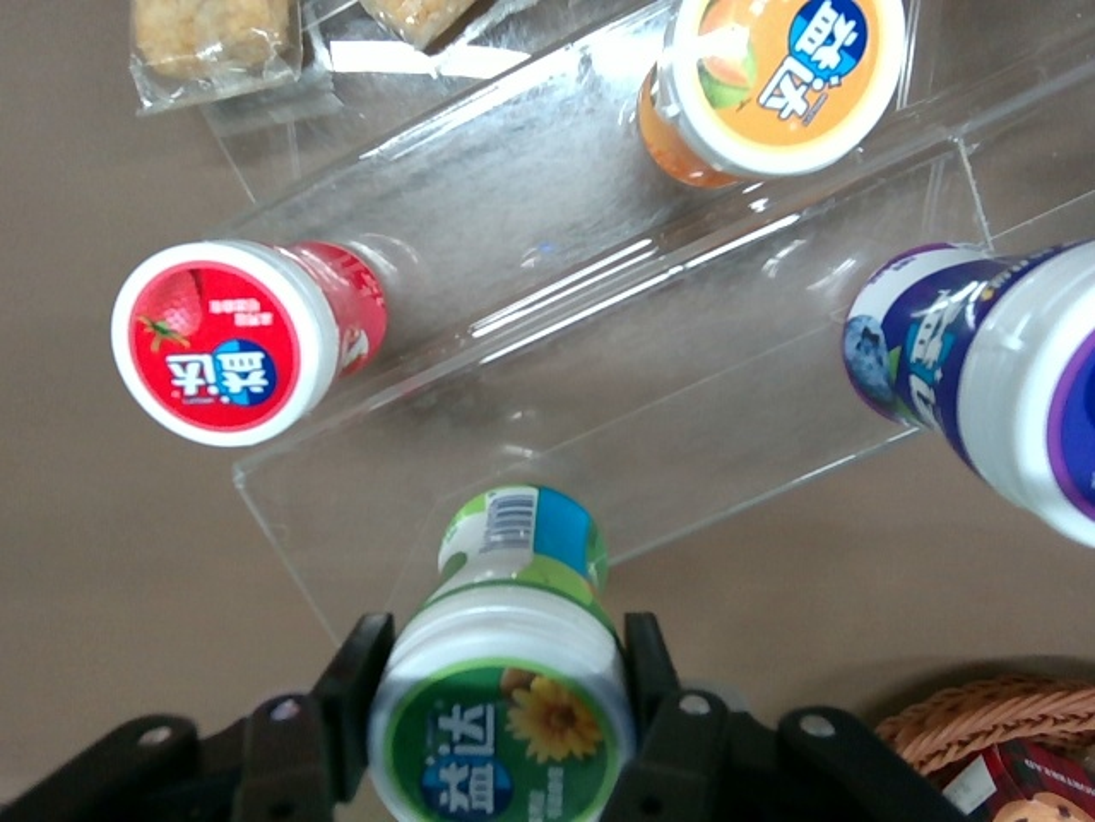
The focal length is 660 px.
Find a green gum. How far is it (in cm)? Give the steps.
Position in the image: (505, 694)
Endpoints: (394, 654), (620, 654)
Size in pixels = 620 - 394 = 226 px
True size ≈ 4.4 cm
Distance from the camera = focal length × true size / size in pixels = 660 × 4.4 / 226 = 12.8 cm
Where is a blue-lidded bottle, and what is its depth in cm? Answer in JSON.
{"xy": [1001, 386], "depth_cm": 11.5}
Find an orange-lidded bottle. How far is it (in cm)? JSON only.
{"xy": [779, 77], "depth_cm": 15.3}
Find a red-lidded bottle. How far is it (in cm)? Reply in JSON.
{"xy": [231, 343], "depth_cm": 17.1}
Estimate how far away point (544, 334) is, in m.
0.20
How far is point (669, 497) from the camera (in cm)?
20.8
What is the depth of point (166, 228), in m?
0.33
